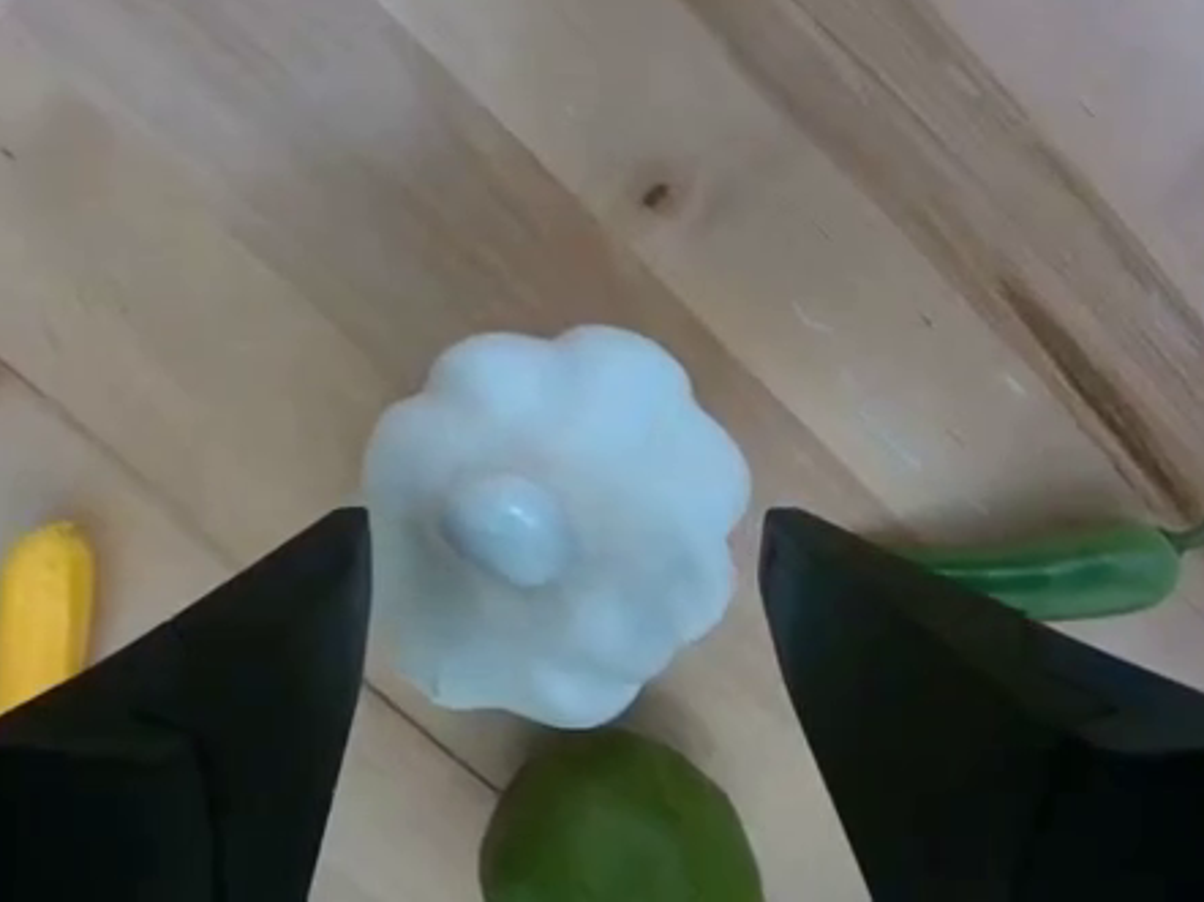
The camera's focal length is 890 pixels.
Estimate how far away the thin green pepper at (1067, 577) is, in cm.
14.8
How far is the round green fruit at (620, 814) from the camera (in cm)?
15.6
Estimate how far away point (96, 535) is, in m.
0.163
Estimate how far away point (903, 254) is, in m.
0.145
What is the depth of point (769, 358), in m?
0.151
